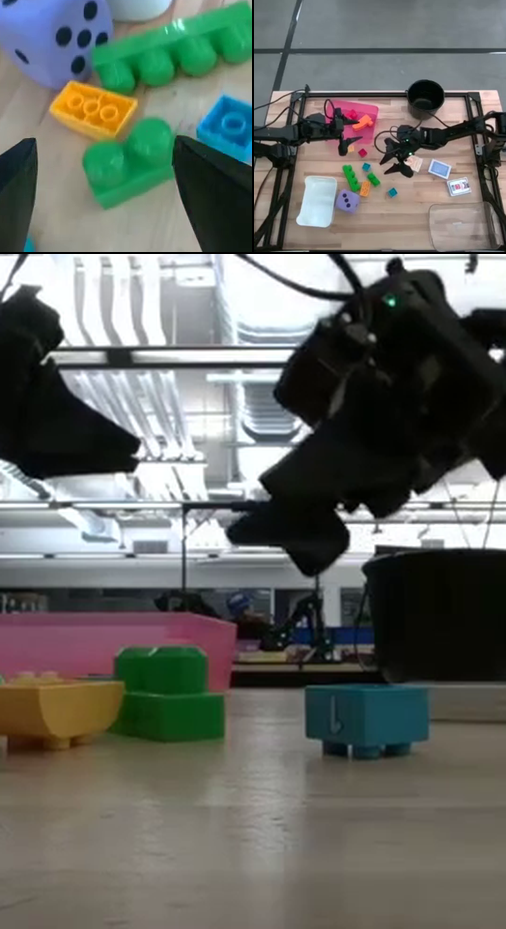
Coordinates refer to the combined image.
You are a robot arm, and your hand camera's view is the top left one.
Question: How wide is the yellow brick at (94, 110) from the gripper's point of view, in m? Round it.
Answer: 0.04m

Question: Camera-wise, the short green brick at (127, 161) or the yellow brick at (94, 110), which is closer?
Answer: the short green brick

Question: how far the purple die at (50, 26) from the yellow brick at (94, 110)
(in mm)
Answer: 71mm

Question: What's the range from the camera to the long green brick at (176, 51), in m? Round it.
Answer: 0.24m

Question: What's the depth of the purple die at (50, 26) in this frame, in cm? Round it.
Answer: 24cm

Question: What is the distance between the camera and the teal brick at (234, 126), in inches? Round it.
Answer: 8in

